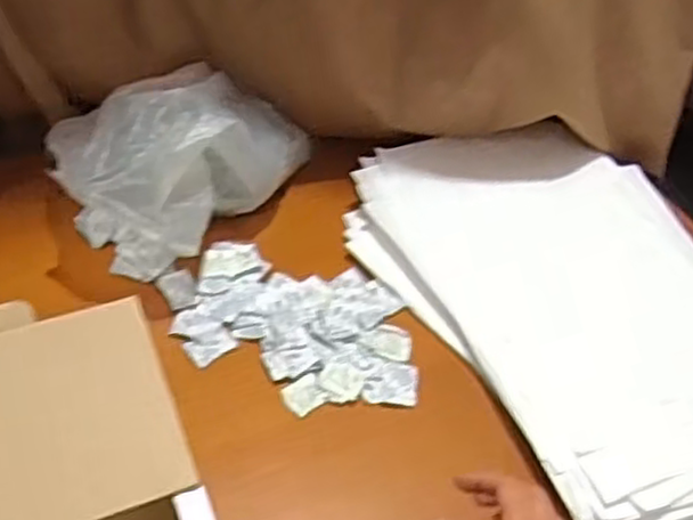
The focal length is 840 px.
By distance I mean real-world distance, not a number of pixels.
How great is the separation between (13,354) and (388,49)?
410mm

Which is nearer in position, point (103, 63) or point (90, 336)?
point (90, 336)

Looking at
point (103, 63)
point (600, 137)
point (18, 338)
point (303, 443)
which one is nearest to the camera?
point (18, 338)

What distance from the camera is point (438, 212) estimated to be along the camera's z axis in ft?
2.688

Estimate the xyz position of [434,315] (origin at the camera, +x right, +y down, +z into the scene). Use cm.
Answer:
(7.7, 4.8, 73.9)

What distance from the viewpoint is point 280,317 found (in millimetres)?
720

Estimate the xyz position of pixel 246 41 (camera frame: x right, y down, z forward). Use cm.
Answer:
(-9.1, -19.9, 75.4)

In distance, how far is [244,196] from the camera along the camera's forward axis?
0.764m

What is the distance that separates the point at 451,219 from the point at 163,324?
292 mm

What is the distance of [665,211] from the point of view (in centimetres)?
82.9

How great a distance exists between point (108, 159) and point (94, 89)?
15.1 cm

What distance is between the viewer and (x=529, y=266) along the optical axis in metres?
0.757

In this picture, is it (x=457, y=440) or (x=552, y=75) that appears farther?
(x=552, y=75)

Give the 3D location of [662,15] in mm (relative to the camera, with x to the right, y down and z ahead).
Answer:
(293, -227, 789)

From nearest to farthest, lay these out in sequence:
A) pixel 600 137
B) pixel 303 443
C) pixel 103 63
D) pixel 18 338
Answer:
pixel 18 338
pixel 303 443
pixel 103 63
pixel 600 137

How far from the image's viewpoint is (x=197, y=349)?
70.0 centimetres

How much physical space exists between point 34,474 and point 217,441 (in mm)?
157

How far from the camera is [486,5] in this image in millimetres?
699

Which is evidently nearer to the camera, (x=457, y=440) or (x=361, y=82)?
(x=457, y=440)

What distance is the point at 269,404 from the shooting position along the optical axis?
674mm

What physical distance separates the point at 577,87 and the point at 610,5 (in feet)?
0.267

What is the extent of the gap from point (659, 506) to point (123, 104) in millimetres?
529

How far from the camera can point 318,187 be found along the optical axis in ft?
2.753
